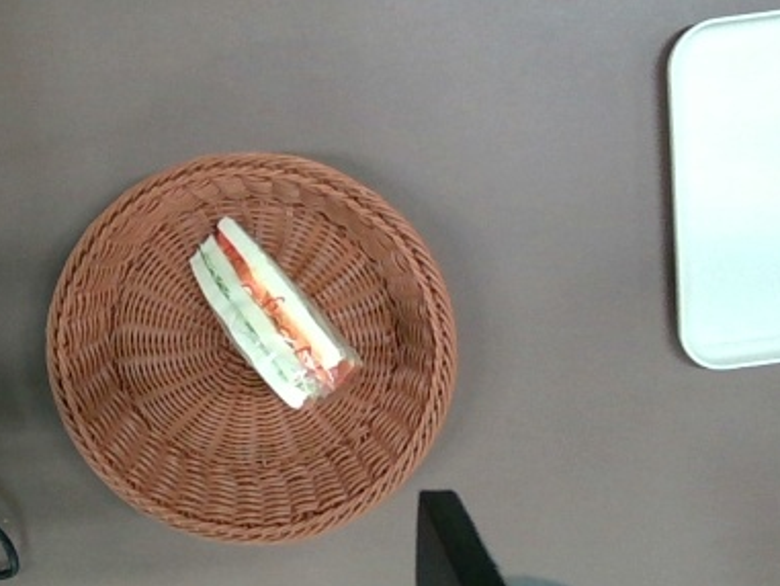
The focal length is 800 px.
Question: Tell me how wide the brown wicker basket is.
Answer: 29.0 centimetres.

